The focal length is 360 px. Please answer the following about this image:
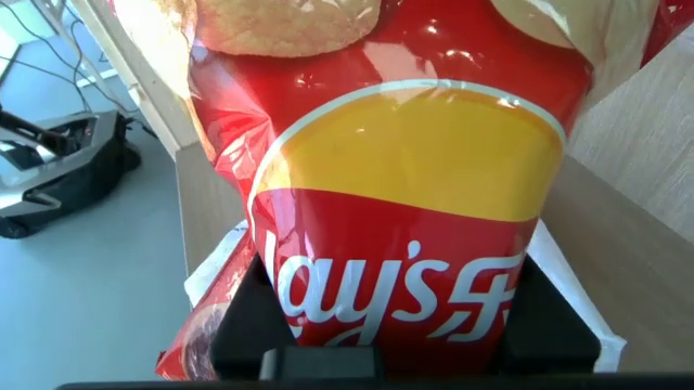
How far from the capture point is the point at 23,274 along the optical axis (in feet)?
4.270

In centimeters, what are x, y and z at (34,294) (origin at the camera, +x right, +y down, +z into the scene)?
(-109.5, 35.4, 124.2)

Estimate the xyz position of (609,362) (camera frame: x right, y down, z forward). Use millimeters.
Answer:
(194, 124, 260)

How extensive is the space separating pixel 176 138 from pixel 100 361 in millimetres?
915

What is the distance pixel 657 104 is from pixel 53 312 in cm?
160.6

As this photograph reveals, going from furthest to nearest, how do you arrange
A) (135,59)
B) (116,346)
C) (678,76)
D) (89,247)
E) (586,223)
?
(89,247)
(116,346)
(135,59)
(586,223)
(678,76)

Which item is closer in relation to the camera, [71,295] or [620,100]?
[620,100]

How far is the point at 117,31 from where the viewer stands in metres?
0.451

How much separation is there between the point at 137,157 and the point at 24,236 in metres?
0.515

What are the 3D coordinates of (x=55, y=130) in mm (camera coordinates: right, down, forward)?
(-1250, -273, 1523)

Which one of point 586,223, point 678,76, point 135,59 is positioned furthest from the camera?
point 135,59

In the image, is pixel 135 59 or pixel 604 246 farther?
pixel 135 59

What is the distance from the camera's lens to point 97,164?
1371mm

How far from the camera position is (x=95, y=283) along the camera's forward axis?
1.239 metres

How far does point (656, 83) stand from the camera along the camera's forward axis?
0.323 meters

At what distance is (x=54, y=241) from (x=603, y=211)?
1748 millimetres

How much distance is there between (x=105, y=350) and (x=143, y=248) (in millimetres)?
367

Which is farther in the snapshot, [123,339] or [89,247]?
[89,247]

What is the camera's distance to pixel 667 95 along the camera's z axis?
1.043 ft

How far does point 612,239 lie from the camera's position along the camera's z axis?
36.6 cm

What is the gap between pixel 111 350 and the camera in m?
1.085

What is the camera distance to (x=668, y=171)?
34.0 centimetres

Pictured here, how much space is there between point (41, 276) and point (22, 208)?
269 millimetres
